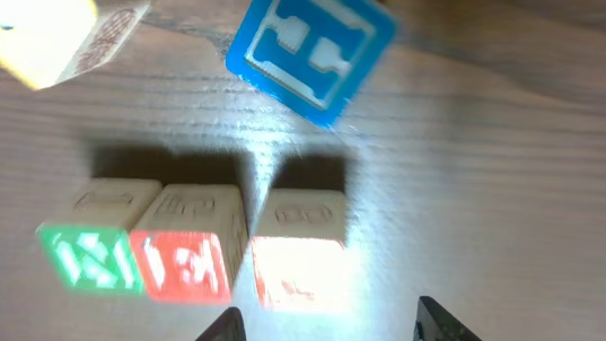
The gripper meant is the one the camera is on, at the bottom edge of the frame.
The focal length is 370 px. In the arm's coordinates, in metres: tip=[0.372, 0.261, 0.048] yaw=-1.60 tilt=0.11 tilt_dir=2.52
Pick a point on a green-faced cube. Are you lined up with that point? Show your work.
Green-faced cube: pixel (84, 234)
Spot straight below the gripper: (326, 265)
Gap right in the picture ≈ -0.079 m
Gap up in the picture ≈ 0.009 m
Picture right, in the arm's axes = (cos(yaw), sin(yaw)) = (cos(-1.60), sin(-1.60)) = (-0.029, -1.000)
Picture up, in the arm's axes = (-sin(yaw), cos(yaw)) = (1.000, -0.029)
Move = gap right × picture right + gap up × picture up = -0.079 × (-0.029, -1.000) + 0.009 × (1.000, -0.029) = (0.011, 0.079) m
Goal = tip + move = (0.372, 0.261) + (0.011, 0.079) = (0.383, 0.340) m
Distance to move = √(0.011² + 0.079²) = 0.080 m
Lined up (within 0.02 m)? 0.080 ≥ 0.02, so no
